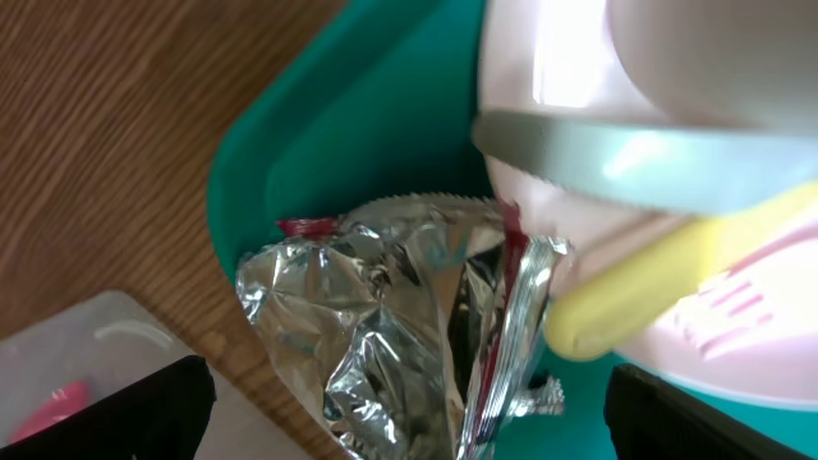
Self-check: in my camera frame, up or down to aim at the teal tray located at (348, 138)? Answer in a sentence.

The gripper, to aim squarely at the teal tray located at (348, 138), must move in the image up.

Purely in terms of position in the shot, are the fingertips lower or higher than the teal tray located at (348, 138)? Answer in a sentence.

In the shot, the fingertips appear lower than the teal tray located at (348, 138).

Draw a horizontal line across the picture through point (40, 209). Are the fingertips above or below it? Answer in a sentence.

In the picture, the fingertips are below point (40, 209).

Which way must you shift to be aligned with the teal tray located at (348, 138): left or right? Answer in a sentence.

The side of the gripper that the teal tray located at (348, 138) is on is the left.

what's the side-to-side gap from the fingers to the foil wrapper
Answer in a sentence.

Lining my fingers up with the foil wrapper takes a sideways move of 0.4 cm left.

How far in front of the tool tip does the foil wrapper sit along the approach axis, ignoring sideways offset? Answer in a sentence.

Along the gripper's pointing direction, the foil wrapper lies ahead of the fingertips by 3.2 cm.

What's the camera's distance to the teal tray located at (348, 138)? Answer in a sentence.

Along the camera's viewing axis, the teal tray located at (348, 138) is 14.0 cm out.

